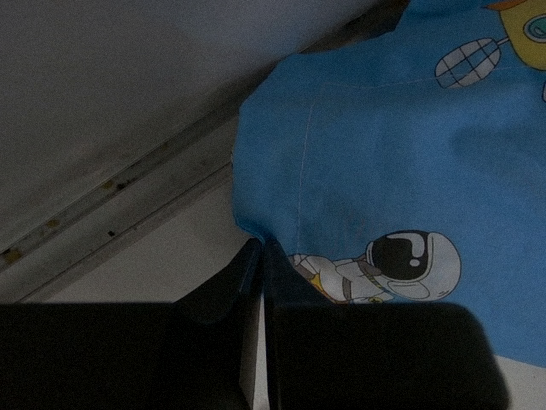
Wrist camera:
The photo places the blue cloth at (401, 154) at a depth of 0.117 m.
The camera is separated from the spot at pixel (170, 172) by 0.178 m.
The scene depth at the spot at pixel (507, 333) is 0.123 m.
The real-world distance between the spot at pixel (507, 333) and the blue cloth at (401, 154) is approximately 0.078 m.
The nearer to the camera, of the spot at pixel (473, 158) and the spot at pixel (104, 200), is the spot at pixel (473, 158).
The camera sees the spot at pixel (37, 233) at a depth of 0.186 m.
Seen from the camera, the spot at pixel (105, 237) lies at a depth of 0.183 m.
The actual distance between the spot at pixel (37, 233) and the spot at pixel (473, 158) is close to 0.216 m.
